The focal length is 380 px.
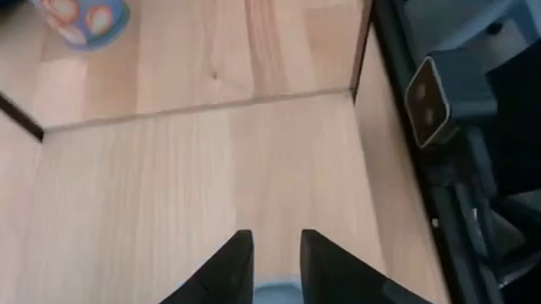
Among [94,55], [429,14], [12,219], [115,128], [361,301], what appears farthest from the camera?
[429,14]

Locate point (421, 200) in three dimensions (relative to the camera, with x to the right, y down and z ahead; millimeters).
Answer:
(96, 32, 249)

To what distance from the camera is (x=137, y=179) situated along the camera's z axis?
21.5 centimetres

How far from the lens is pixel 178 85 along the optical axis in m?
0.300

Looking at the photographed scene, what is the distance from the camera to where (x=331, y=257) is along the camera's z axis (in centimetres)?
8.5

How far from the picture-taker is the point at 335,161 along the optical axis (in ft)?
0.686

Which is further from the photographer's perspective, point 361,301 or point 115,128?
point 115,128

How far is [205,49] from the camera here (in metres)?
0.314

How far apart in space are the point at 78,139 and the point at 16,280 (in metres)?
0.089

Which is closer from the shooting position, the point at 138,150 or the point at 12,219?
the point at 138,150

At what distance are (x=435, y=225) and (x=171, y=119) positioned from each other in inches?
6.96

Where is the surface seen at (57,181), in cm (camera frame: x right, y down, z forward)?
(-12.9, 1.8, 21.8)

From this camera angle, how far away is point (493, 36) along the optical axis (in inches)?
49.85

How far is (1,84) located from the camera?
0.317 meters

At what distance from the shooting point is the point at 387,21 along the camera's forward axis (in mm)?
308

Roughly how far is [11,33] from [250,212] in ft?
1.022

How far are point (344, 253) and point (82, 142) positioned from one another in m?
0.198

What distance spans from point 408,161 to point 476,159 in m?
0.055

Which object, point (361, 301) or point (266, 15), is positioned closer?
point (361, 301)

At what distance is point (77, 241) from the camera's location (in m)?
0.200

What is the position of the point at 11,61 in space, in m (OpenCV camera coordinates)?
(-0.236, -0.083, 0.328)

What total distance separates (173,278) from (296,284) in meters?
0.070

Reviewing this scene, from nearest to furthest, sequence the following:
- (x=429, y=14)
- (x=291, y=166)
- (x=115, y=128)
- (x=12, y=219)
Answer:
(x=291, y=166), (x=115, y=128), (x=12, y=219), (x=429, y=14)
